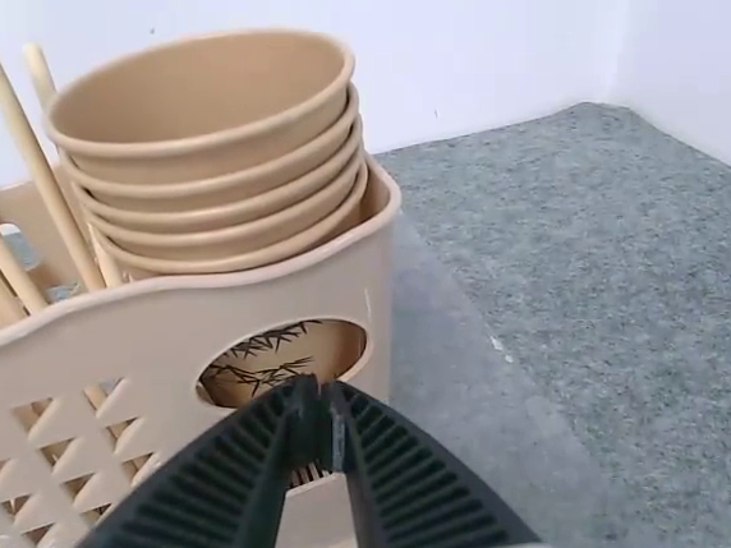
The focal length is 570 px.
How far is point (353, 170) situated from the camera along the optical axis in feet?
0.487

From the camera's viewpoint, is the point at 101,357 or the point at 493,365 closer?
the point at 101,357

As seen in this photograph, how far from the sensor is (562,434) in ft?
0.912

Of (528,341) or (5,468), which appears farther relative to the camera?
(528,341)

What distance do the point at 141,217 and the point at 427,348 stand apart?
22.3 centimetres

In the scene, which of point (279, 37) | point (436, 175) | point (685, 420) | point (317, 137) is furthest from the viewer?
point (436, 175)

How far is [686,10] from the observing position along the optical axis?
19.87 inches

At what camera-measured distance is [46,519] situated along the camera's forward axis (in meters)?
0.164

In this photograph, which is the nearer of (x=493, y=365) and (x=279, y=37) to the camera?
(x=279, y=37)

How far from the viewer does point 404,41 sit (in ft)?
1.590

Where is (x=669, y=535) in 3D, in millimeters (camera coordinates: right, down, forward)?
(125, 108, 238)

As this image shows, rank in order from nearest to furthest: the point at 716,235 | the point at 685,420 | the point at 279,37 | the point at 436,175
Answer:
the point at 279,37 → the point at 685,420 → the point at 716,235 → the point at 436,175

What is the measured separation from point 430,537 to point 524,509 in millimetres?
191

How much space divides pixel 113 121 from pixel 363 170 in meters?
0.069

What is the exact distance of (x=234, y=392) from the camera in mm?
169

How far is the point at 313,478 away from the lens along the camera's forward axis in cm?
20.3

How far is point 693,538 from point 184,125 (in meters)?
0.252

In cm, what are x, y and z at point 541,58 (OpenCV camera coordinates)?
(16.6, -20.4, 54.8)

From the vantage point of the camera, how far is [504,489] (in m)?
0.257

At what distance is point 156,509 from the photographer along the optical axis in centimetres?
8.2

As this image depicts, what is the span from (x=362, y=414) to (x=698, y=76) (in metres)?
0.541

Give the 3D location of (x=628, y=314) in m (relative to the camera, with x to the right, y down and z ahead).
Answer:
(0.155, 0.024, 0.342)

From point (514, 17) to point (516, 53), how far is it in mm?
33
